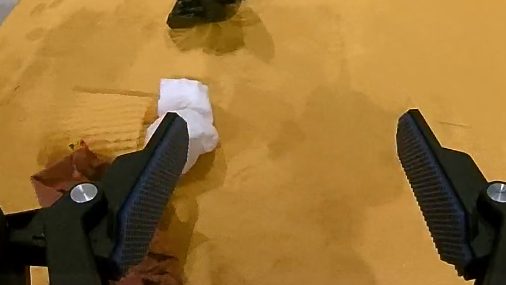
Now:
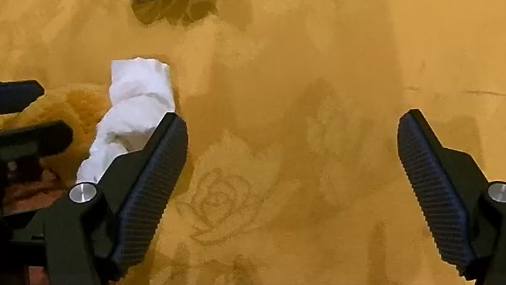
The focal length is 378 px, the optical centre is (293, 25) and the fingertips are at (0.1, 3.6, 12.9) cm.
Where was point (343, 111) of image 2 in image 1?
[346, 134]
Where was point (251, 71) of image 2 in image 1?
[273, 95]
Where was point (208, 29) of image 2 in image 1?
[238, 60]
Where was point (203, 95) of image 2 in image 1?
[233, 113]
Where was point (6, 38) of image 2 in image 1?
[43, 44]
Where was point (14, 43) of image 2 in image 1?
[52, 49]
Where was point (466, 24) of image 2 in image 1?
[444, 71]
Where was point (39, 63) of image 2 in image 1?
[81, 72]
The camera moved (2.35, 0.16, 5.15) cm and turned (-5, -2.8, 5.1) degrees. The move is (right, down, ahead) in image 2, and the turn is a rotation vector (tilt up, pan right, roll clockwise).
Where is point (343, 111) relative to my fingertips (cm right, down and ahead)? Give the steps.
In image 1: (346, 134)
Lens distortion: too large to triangulate
Depth ~ 16.0 cm
Right of the camera = (x - centre x) * depth / focal length = (343 - 293) * 16.0 / 378 = 2.1 cm
Down from the camera = (y - centre y) * depth / focal length = (111 - 25) * 16.0 / 378 = 3.6 cm
Offset = (right, down, depth) - fingertips = (2.1, 3.6, 16.0) - (0.1, 3.6, 12.9) = (2.0, 0.0, 3.1) cm
Would closing now pinch that exact spot? no
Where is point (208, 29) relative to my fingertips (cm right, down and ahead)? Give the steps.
In image 1: (238, 60)
Lens distortion: small
Without the rotation = (238, 60) rotated by (5, 2.8, -5.1) degrees = (259, 31)
Disparity in x = 259 - 208 = 51 px
Pixels from centre = 259 - 293 = -34 px
Depth = (focal length * move right - pixels from centre * move ahead) / disparity = (378 * 2.35 - (-34) * 5.15) / 51 = (888.3 - (-175.1)) / 51 = 1063.4 / 51 = 20.9 cm
Right of the camera = (x - centre x) * depth / focal length = (208 - 293) * 20.9 / 378 = -4.7 cm
Down from the camera = (y - centre y) * depth / focal length = (29 - 25) * 20.9 / 378 = 0.2 cm
Offset = (right, down, depth) - fingertips = (-4.7, 0.2, 20.9) - (0.1, 3.6, 12.9) = (-4.8, -3.4, 8.0) cm
Would closing now pinch that exact spot? no
